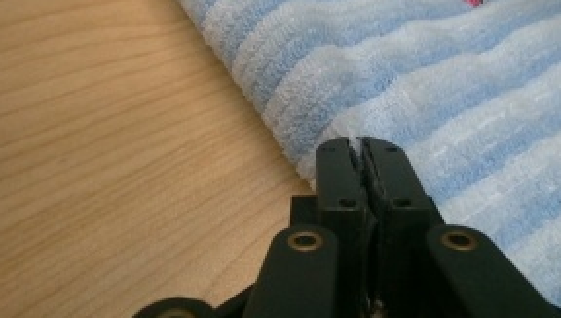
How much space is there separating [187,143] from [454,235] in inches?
3.27

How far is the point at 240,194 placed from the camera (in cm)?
12.1

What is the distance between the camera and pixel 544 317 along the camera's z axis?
5.2 cm

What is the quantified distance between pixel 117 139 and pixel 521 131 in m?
0.120

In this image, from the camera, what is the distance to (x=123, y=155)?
0.409ft

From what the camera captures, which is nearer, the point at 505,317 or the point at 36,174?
the point at 505,317

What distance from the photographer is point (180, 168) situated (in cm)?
12.4

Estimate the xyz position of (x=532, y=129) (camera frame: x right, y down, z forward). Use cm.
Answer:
(7.7, -0.9, 12.4)

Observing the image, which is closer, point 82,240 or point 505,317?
point 505,317

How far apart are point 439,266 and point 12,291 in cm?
9.8

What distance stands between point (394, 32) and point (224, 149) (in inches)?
2.64

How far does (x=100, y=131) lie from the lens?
0.421 ft

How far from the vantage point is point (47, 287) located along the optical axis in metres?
0.106

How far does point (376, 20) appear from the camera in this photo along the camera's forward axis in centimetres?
13.8

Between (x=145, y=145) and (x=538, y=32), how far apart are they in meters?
0.141

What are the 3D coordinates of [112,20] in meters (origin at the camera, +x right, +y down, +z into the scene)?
(-0.059, -0.049, 0.151)

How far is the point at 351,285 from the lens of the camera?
0.081m

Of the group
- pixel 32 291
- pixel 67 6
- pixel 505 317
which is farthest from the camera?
pixel 67 6

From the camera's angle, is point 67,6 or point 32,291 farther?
point 67,6

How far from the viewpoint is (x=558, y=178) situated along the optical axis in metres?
0.106

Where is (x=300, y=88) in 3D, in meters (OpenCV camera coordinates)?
(0.005, -0.017, 0.102)

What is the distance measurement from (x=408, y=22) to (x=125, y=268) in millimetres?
114

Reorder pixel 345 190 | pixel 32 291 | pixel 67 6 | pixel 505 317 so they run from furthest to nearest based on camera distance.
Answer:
pixel 67 6 > pixel 32 291 > pixel 345 190 > pixel 505 317
